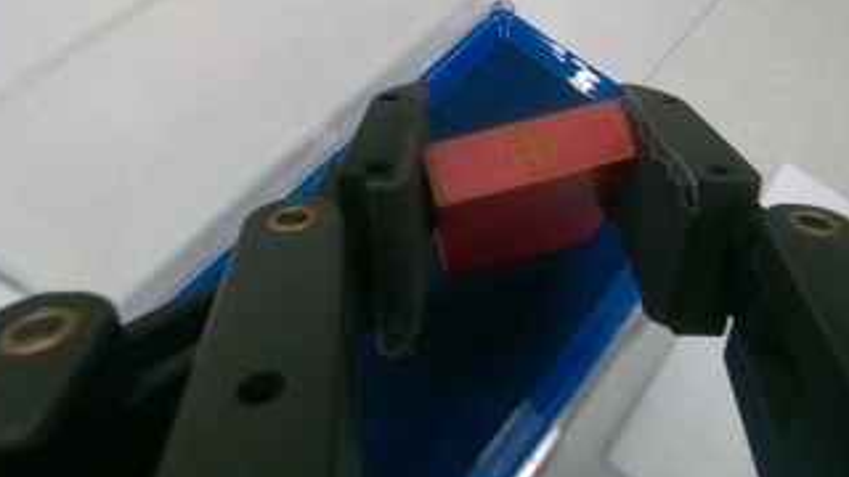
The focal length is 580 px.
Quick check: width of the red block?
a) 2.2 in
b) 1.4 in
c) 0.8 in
b)
